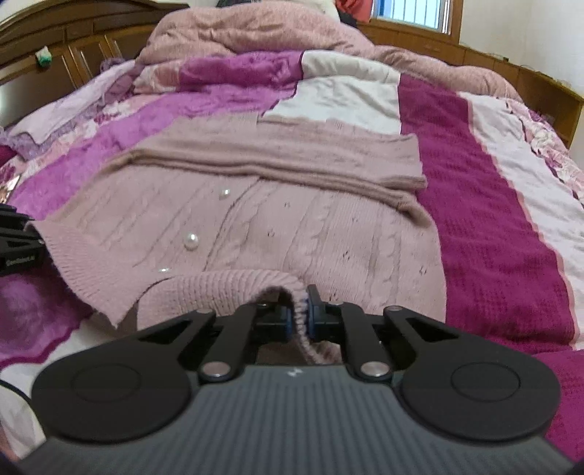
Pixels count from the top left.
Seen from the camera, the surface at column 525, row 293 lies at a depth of 18.6 centimetres.
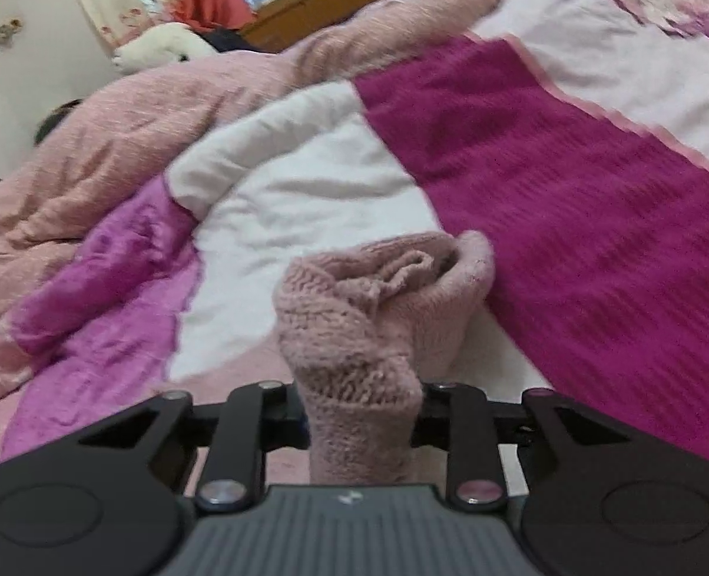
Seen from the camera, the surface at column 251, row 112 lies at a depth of 60.7 centimetres.
